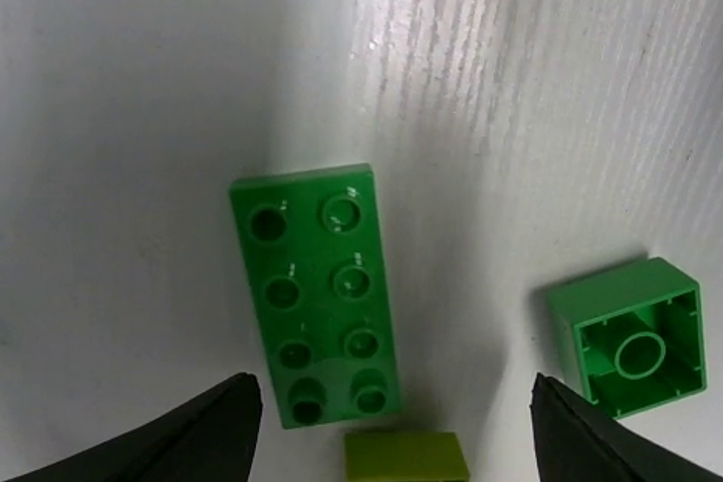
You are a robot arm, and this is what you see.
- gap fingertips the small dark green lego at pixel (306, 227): 4.4 cm
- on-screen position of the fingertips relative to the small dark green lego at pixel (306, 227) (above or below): below
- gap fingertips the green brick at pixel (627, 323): 5.9 cm
